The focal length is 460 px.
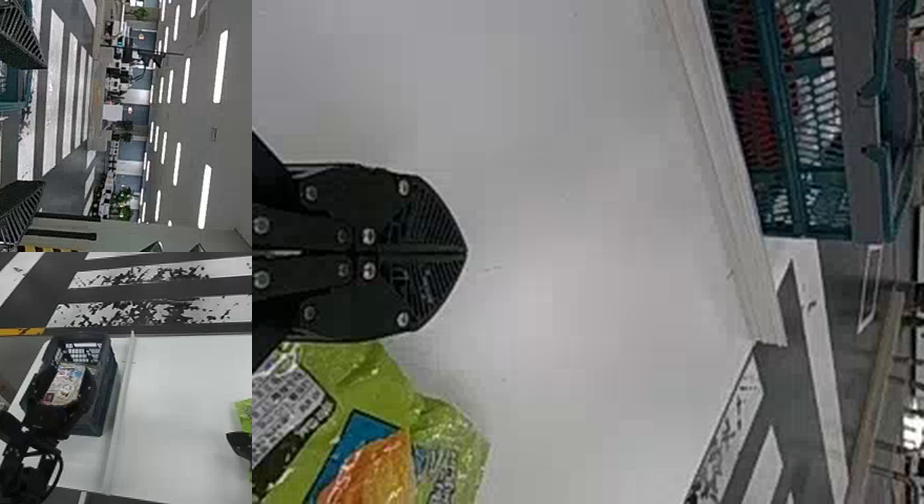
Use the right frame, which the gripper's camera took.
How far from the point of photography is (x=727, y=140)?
1.437 feet

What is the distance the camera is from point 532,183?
0.30 meters

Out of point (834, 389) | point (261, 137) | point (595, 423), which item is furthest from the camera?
point (834, 389)

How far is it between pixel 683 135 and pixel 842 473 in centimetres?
622.7

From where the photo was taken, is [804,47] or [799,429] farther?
[799,429]

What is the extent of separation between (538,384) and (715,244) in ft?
0.92

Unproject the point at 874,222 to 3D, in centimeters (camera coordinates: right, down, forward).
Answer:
(29.7, -3.2, 46.1)

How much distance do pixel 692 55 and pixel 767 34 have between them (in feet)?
0.23

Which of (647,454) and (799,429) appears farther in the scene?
(799,429)

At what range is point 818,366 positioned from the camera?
3.91 metres

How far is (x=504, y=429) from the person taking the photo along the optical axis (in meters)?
0.30

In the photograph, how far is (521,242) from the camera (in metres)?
0.30

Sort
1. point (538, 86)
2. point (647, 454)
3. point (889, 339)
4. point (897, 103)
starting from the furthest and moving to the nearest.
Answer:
point (889, 339), point (897, 103), point (647, 454), point (538, 86)

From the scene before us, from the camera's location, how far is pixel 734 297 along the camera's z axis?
559 mm

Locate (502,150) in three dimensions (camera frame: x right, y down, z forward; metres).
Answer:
(-0.052, -0.062, 0.280)

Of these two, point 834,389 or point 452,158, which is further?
point 834,389

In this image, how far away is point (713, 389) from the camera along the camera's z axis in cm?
53.1

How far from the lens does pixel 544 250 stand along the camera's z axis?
31.3cm

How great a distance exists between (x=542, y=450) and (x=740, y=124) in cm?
37.4

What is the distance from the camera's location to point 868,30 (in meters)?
0.35

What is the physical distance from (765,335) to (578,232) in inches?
15.00

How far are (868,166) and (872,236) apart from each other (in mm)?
85

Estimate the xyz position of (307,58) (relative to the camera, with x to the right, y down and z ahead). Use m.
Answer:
(-0.121, -0.084, 0.198)
